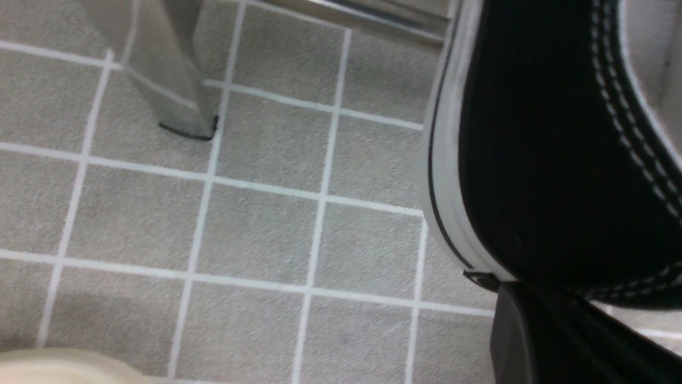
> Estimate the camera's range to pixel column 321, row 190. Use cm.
20.7 centimeters
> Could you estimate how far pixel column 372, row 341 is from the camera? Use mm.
202 millimeters
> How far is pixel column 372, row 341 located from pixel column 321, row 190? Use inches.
2.6 inches
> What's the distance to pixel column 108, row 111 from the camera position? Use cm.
19.3 centimeters
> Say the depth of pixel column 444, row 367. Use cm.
20.7 centimeters
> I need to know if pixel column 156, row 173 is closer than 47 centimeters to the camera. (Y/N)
Y
